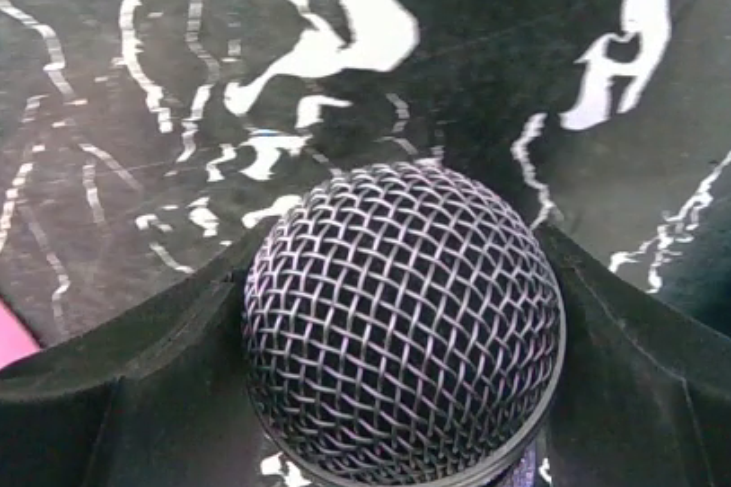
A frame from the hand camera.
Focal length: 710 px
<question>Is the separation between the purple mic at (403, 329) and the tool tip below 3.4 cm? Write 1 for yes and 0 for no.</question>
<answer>0</answer>
